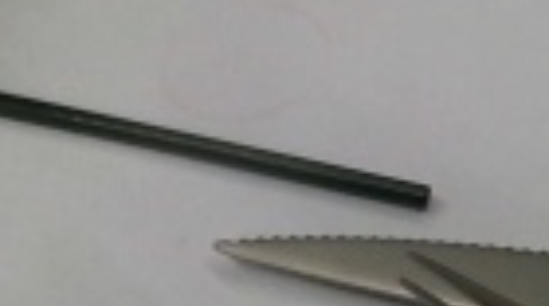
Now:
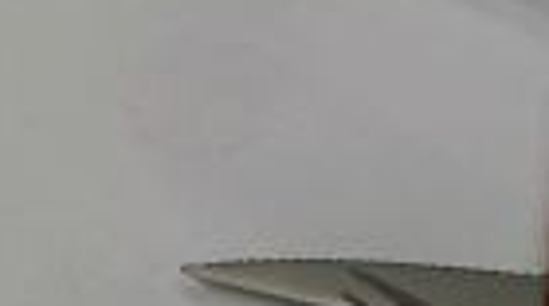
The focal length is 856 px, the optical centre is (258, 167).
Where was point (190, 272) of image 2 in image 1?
[224, 250]
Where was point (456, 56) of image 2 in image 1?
[513, 17]
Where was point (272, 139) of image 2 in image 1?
[312, 104]
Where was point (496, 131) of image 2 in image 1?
out of view
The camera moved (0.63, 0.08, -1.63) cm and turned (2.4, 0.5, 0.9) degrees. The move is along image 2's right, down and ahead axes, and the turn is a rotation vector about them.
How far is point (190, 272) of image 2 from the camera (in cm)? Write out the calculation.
In image 1: (224, 250)
Lens distortion: small
With the camera's turn undone = (224, 250) rotated by (-2.4, -0.5, -0.9) degrees = (218, 287)
Parallax in x = 218 - 190 = 28 px
Pixels from centre = 218 - 258 = -40 px
Depth = (focal length * move right - pixels from centre * move ahead) / parallax = (856 * 0.63 - (-40) * (-1.63)) / 28 = (539.28 - 65.2) / 28 = 474.08 / 28 = 16.9 cm
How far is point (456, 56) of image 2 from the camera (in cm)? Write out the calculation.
In image 1: (513, 17)
Lens distortion: small
With the camera's turn undone = (513, 17) rotated by (-2.4, -0.5, -0.9) degrees = (501, 50)
Parallax in x = 501 - 456 = 45 px
Pixels from centre = 501 - 258 = 243 px
Depth = (focal length * move right - pixels from centre * move ahead) / parallax = (856 * 0.63 - 243 * (-1.63)) / 45 = (539.28 - (-396.09)) / 45 = 935.37 / 45 = 20.8 cm
